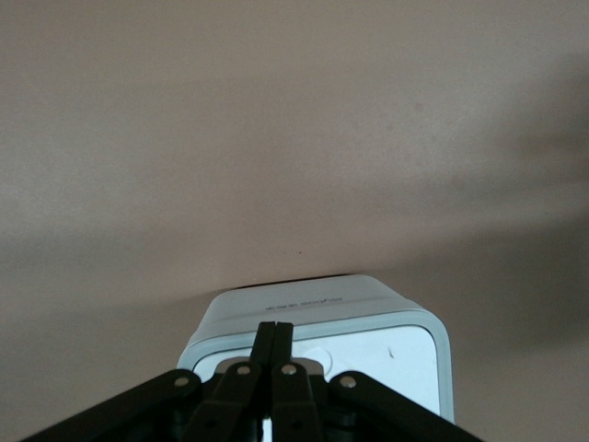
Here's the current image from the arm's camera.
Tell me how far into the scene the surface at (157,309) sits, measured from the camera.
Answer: 0.290m
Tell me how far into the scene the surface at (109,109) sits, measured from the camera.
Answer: 0.273m
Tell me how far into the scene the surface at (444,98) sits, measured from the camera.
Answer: 0.296m
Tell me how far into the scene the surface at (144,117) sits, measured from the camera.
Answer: 0.276m
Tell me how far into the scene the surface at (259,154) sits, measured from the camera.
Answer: 0.287m
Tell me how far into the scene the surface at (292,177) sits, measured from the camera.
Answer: 0.290m
